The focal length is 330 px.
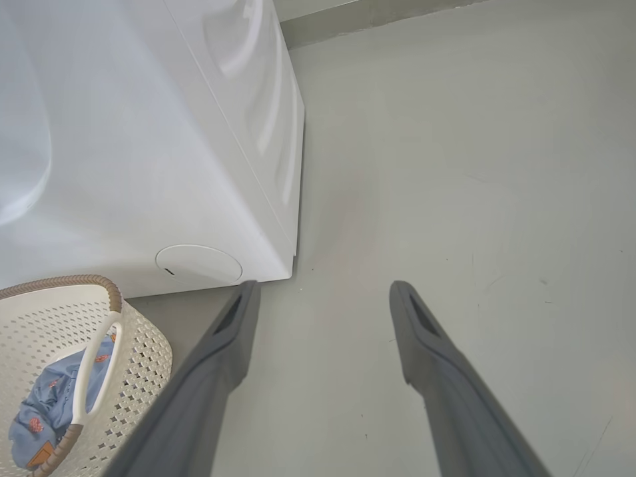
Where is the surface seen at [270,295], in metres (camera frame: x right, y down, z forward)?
(-0.068, 0.081, 0.468)

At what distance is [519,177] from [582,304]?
0.650 feet

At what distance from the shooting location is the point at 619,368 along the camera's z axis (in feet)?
1.04

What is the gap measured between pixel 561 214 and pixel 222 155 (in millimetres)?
428

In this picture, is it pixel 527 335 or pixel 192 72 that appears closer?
pixel 192 72

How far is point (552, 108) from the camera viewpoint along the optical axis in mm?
537

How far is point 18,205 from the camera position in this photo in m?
0.34

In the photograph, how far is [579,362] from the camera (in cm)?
33.1

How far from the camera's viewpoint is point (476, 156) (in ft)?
1.70

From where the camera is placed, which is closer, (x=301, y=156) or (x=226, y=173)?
(x=226, y=173)

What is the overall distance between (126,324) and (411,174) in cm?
44.8

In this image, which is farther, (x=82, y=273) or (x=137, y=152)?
(x=82, y=273)

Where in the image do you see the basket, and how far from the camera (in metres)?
[7,330], 0.446 metres

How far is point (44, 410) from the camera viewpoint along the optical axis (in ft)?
1.29

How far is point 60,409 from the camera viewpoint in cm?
39.1

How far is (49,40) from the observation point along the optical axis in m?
0.20

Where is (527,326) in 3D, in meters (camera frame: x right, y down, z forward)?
(0.231, 0.098, 0.363)

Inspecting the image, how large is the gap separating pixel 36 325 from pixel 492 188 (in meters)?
0.70
